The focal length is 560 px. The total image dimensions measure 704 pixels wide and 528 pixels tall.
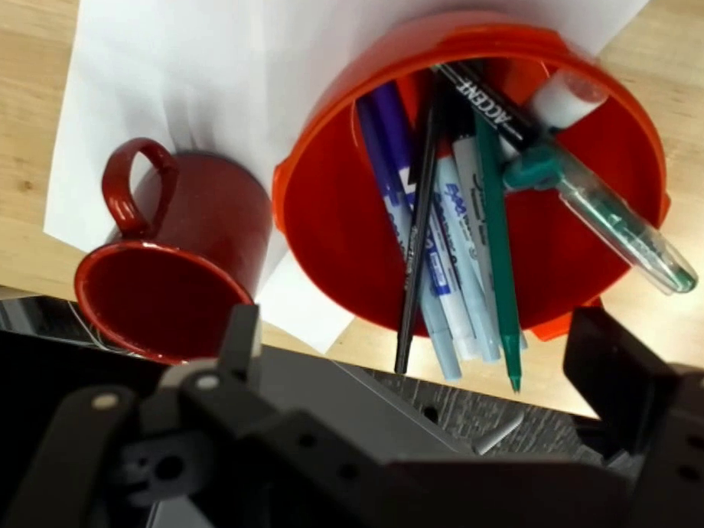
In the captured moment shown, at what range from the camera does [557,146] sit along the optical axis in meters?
0.203

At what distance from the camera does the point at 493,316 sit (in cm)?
23.9

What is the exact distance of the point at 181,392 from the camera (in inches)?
4.25

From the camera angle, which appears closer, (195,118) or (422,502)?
(422,502)

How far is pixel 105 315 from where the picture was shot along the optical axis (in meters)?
0.291

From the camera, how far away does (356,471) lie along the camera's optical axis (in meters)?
0.083

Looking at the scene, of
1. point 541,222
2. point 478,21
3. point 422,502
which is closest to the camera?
point 422,502

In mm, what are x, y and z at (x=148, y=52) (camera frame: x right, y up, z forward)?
(-98, 102, 264)

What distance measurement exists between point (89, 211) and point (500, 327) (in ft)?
0.837

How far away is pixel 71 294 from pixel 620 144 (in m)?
0.364

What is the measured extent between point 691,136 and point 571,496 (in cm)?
24.1

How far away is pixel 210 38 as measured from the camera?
25.7cm

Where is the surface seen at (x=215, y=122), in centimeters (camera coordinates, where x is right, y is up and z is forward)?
(-7.1, 7.3, 28.8)

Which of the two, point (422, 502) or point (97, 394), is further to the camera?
point (97, 394)

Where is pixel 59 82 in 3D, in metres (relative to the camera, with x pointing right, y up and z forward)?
(-0.150, 0.093, 0.278)

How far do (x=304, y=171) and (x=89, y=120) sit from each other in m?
0.139

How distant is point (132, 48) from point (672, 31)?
0.237 meters

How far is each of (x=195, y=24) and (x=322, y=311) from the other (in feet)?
0.656

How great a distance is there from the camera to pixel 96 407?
0.325ft

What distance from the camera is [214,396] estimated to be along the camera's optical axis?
10.7 centimetres

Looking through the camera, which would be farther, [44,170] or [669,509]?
[44,170]

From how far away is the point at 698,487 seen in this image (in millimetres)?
84

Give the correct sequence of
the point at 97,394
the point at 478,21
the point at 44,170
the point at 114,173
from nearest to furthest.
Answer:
the point at 97,394 < the point at 478,21 < the point at 114,173 < the point at 44,170
